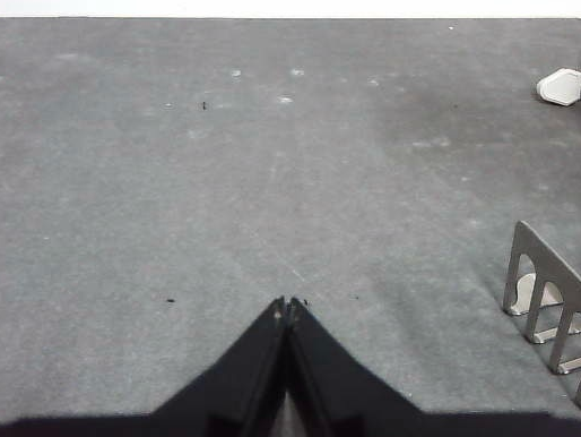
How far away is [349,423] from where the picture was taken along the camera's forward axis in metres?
0.062

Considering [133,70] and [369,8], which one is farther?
[369,8]

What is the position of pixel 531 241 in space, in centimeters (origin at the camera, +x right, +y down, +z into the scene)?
(11.2, 1.1, 24.1)

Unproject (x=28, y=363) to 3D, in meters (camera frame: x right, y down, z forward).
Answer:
(-0.122, 0.068, 0.240)

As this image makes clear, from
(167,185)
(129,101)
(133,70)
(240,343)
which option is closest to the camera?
(240,343)

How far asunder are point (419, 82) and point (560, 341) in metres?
0.348

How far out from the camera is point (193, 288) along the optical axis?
28.2cm

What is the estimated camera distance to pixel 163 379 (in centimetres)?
23.6

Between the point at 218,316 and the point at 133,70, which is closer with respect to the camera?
the point at 218,316

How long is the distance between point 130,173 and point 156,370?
176 millimetres

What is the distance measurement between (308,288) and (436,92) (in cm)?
30.7

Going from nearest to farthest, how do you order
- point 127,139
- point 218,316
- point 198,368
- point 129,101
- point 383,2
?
point 198,368 → point 218,316 → point 127,139 → point 129,101 → point 383,2

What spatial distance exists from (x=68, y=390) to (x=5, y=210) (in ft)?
0.516

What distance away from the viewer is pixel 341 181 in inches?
14.62

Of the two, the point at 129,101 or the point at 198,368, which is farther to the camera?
the point at 129,101

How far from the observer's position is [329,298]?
0.278 metres

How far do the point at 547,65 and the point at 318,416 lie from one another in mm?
603

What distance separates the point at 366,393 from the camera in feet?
0.276

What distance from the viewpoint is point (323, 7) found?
0.699 metres

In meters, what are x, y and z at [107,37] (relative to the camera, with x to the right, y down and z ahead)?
(-0.218, -0.215, 0.610)

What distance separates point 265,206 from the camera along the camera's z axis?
1.129 ft

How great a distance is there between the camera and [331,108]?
0.471 meters

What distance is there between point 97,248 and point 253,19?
479mm
